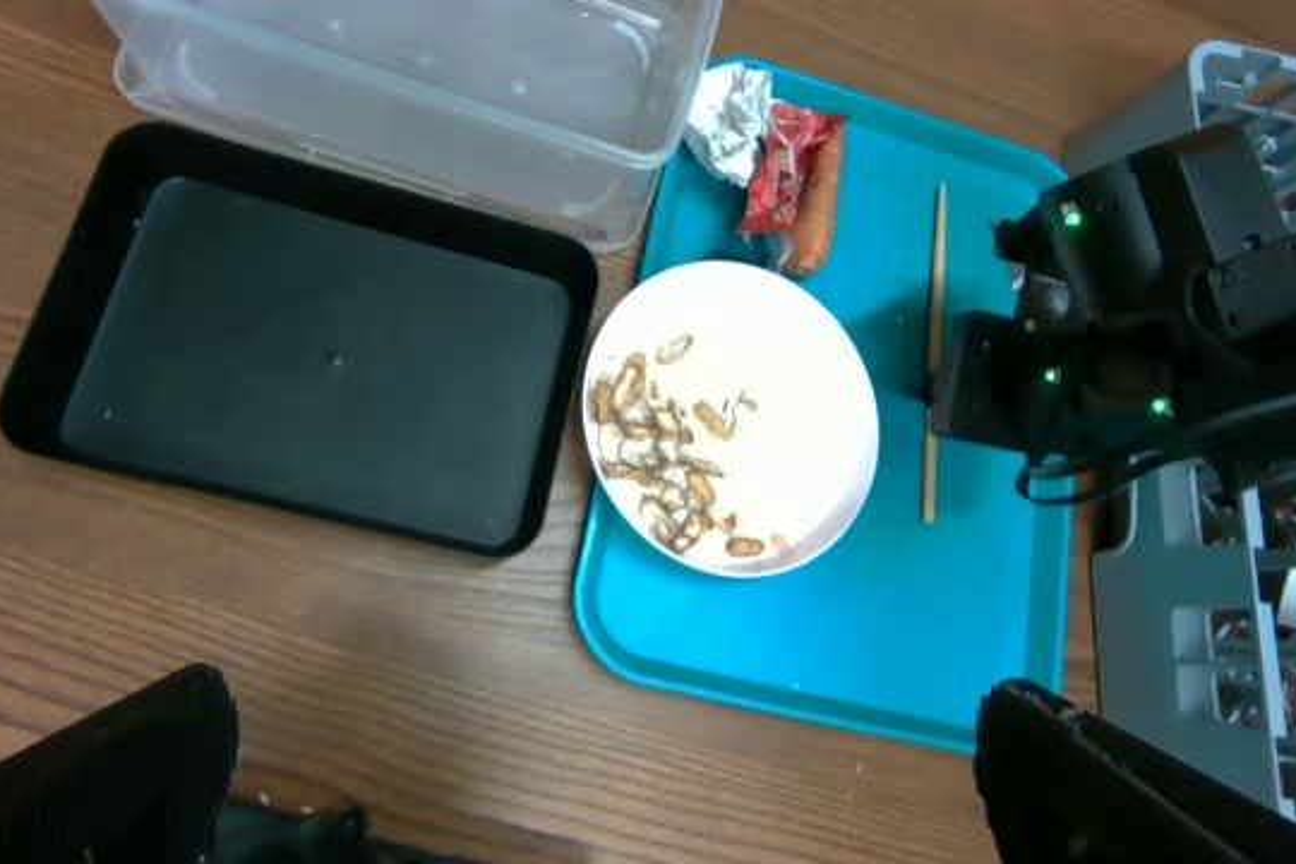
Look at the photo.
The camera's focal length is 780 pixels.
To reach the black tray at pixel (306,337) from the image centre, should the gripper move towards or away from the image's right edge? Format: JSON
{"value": "away from"}
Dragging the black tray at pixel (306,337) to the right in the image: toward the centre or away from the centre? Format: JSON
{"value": "toward the centre"}
